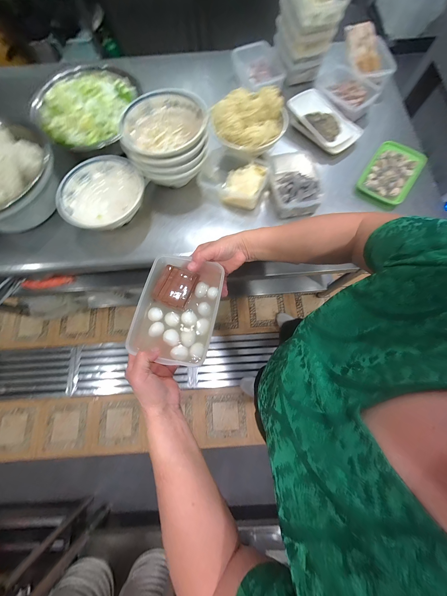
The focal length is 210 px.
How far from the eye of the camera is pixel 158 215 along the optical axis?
24.53 inches

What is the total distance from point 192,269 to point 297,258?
19.0 cm

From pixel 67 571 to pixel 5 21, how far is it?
300.8 cm

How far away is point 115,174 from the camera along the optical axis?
1.942ft

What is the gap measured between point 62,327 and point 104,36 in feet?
6.281

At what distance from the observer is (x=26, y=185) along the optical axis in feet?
1.742

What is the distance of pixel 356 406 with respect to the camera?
0.633 ft

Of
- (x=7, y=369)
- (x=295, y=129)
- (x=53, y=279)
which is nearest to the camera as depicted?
(x=295, y=129)

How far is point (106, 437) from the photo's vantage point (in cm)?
113.3

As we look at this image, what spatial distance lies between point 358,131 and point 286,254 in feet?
1.969

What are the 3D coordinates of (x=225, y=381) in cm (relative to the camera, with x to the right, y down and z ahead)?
(0.9, 48.4, 123.3)

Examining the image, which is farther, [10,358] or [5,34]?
[5,34]

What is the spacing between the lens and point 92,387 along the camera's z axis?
1.224m

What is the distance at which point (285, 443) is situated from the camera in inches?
8.97

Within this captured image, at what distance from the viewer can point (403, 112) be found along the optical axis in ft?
2.343

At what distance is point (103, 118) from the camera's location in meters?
0.591

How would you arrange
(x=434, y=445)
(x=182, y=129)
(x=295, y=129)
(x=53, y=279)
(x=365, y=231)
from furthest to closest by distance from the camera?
(x=53, y=279) > (x=295, y=129) > (x=182, y=129) > (x=365, y=231) > (x=434, y=445)

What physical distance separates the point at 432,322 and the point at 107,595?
4.334 feet

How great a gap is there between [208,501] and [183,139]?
748 mm

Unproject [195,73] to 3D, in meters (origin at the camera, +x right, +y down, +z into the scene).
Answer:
(-0.120, -0.954, 0.909)

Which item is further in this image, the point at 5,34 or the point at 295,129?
the point at 5,34

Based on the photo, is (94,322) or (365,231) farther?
(94,322)

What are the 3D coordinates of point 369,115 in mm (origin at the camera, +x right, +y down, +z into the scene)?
(469, -585, 686)
